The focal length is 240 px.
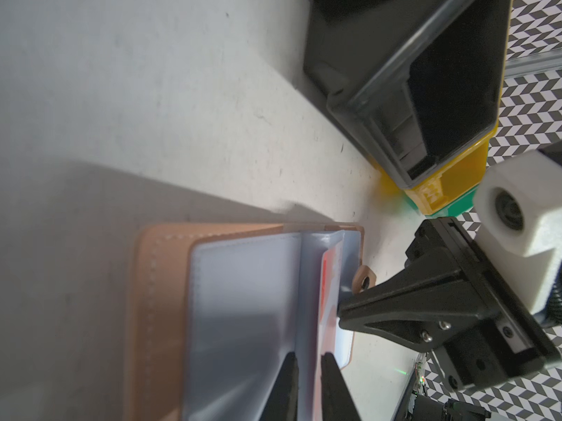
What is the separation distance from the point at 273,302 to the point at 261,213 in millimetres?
42

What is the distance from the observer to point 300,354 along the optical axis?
0.121m

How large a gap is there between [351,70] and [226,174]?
6.3 cm

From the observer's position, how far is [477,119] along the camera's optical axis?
15.6cm

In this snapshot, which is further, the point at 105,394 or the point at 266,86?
the point at 266,86

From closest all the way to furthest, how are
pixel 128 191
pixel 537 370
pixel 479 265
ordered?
pixel 128 191 < pixel 537 370 < pixel 479 265

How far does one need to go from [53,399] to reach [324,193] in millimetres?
119

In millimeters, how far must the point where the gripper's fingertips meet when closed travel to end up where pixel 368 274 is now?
96

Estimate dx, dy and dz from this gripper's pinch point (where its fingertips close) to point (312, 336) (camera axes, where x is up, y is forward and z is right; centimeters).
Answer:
(-0.7, 2.9, 1.0)

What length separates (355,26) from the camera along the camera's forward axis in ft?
0.309

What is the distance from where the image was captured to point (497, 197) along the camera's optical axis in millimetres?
104

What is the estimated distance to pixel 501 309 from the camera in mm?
124

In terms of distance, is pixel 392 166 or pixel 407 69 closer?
pixel 407 69

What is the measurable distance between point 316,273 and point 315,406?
59mm

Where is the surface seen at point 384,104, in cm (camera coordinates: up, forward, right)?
(3.9, 9.2, 4.1)

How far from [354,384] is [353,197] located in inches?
6.63

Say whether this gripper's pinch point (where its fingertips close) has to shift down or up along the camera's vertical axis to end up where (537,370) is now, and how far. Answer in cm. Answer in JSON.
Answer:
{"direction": "down", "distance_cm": 2.2}

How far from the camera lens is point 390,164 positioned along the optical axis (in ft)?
0.431

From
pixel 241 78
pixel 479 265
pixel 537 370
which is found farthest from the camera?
pixel 479 265

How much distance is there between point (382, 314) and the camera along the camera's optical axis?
0.135 m

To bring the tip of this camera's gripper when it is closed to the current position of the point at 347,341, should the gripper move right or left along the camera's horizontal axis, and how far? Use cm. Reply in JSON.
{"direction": "right", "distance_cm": 4.4}

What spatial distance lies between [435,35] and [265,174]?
72 millimetres

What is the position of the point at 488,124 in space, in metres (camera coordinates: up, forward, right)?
(0.055, 0.152, 0.139)

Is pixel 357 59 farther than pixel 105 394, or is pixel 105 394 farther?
pixel 357 59

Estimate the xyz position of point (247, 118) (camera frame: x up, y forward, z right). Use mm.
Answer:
(29, 83, -11)

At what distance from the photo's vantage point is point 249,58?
0.082m

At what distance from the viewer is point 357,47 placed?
0.306ft
